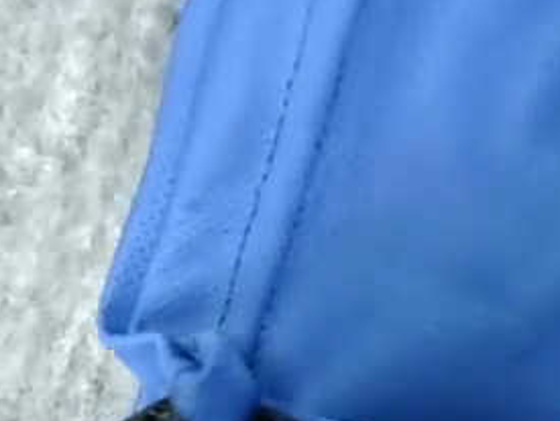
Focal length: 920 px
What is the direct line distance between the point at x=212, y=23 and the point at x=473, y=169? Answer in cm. About 4.2 cm apart.
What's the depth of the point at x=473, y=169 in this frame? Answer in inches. 5.2 in, roughly.
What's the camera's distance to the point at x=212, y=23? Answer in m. I'd estimate 0.128 m.
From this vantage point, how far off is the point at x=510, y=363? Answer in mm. It's roughly 141 mm from the lens.
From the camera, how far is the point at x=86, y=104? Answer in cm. I'd say 13.6 cm.
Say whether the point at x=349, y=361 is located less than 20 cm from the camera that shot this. Yep
